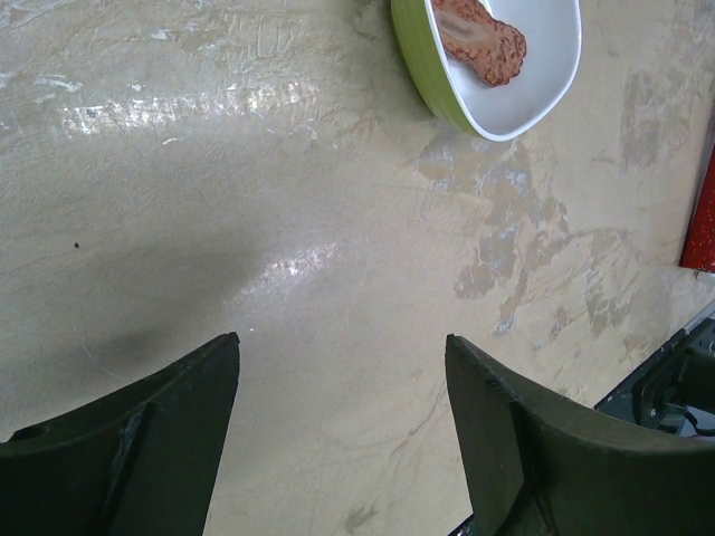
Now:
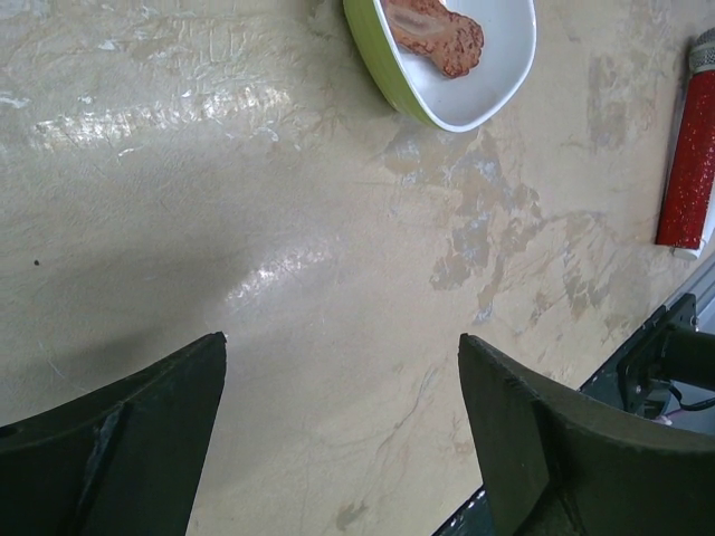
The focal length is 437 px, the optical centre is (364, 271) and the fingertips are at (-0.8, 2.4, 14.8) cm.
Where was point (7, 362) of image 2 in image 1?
[41, 342]
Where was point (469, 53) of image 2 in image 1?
[511, 62]
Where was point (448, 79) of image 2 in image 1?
[488, 88]
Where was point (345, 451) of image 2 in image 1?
[359, 454]
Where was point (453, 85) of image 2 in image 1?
[492, 94]
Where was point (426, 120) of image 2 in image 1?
[466, 126]
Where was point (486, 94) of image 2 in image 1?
[524, 105]
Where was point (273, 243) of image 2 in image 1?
[304, 241]
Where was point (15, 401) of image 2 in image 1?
[46, 380]
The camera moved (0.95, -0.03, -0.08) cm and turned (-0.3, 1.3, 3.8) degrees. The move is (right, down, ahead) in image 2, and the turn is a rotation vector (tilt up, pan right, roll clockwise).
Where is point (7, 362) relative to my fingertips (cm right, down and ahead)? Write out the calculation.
Match in image 1: (41, 342)
Lens distortion: small
Without the rotation = (41, 342) rotated by (0.3, -1.3, -3.8) degrees = (31, 363)
Disparity in x = 31 - 7 = 24 px
Pixels from centre = 31 - 364 = -333 px
Depth = (focal length * move right - pixels from centre * move ahead) / disparity = (437 * 0.95 - (-333) * (-0.08)) / 24 = (415.15 - 26.64) / 24 = 388.51 / 24 = 16.2 cm
Right of the camera ≈ -13.5 cm
Down from the camera ≈ 3.4 cm
Offset = (right, down, depth) - fingertips = (-13.5, 3.4, 16.2) - (-0.8, 2.4, 14.8) = (-12.7, 1.0, 1.4) cm
Between the fingers? no
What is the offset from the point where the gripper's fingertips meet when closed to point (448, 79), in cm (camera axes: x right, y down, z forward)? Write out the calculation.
Match in image 1: (488, 88)
Lens distortion: small
Without the rotation = (488, 88) rotated by (0.3, -1.3, -3.8) degrees = (465, 79)
Disparity in x = 465 - 448 = 17 px
Pixels from centre = 465 - 364 = 101 px
Depth = (focal length * move right - pixels from centre * move ahead) / disparity = (437 * 0.95 - 101 * (-0.08)) / 17 = (415.15 - (-8.08)) / 17 = 423.23 / 17 = 24.9 cm
Right of the camera = (x - centre x) * depth / focal length = (448 - 364) * 24.9 / 437 = 4.8 cm
Down from the camera = (y - centre y) * depth / focal length = (79 - 271) * 24.9 / 437 = -10.9 cm
Offset = (right, down, depth) - fingertips = (4.8, -10.9, 24.9) - (-0.8, 2.4, 14.8) = (5.6, -13.3, 10.1) cm
Between the fingers? no
